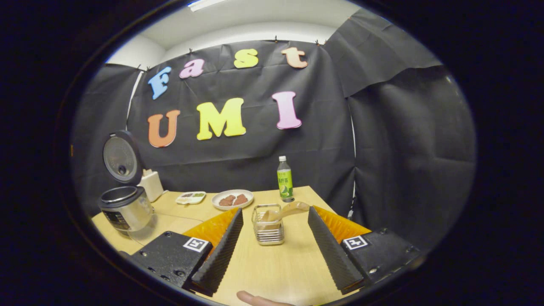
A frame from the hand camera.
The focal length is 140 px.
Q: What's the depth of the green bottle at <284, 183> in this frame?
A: About 57.8cm.
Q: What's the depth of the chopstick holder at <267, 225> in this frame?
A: About 29.3cm.
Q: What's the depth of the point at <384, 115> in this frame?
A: About 53.6cm.
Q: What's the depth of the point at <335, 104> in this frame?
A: About 83.5cm.
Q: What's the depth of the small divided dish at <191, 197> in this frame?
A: About 61.3cm.
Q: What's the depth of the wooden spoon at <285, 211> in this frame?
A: About 26.7cm.
